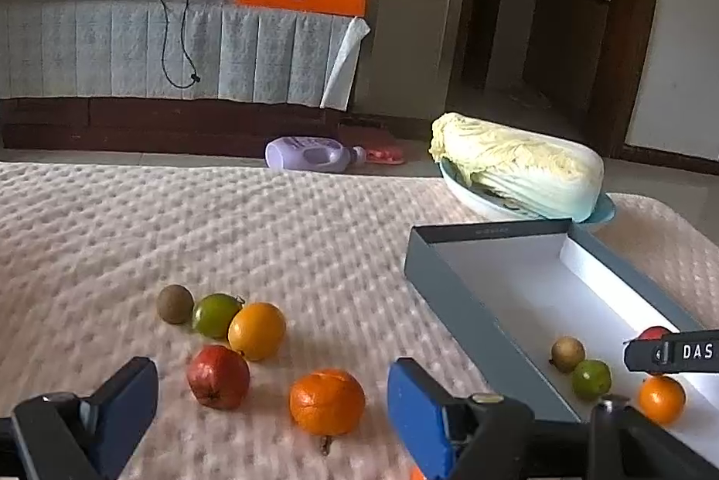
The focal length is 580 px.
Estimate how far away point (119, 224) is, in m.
0.485
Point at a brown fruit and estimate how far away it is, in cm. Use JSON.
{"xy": [173, 303], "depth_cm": 36.7}
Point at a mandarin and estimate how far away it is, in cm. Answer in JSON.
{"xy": [326, 402], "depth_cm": 28.6}
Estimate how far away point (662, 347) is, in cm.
25.5
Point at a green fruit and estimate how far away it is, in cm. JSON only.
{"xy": [218, 315], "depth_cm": 35.4}
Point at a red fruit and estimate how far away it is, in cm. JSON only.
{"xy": [218, 377], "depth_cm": 29.7}
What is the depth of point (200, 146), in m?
1.869
